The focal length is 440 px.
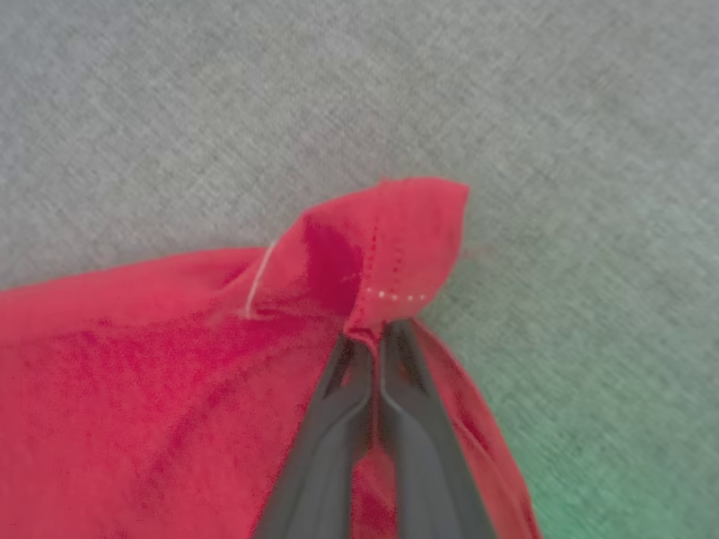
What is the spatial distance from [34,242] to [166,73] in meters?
0.058

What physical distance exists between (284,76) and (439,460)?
0.101 metres

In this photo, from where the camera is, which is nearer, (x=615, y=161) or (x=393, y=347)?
(x=393, y=347)

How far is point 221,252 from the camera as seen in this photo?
113 mm

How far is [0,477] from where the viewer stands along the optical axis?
10.8 centimetres

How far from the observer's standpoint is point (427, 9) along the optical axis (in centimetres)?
11.7

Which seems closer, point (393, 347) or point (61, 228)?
point (393, 347)

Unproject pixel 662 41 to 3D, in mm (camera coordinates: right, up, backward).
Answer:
(81, 61, -114)

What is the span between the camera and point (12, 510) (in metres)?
0.107

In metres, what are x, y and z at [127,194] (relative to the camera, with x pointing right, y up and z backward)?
(-0.062, 0.020, -0.118)

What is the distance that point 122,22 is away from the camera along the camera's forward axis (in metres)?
0.122

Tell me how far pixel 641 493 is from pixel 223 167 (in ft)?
0.426

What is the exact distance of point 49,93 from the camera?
0.122m

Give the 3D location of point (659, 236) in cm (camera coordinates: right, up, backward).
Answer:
(7.5, 0.8, -10.9)

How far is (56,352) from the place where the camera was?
11.0cm

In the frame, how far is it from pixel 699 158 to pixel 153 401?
0.150m

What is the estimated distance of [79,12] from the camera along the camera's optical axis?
0.405 feet

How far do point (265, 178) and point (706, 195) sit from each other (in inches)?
4.45

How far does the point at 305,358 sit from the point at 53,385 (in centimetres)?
6.2

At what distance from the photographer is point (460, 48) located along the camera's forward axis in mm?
116

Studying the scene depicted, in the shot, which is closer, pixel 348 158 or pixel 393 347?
pixel 393 347
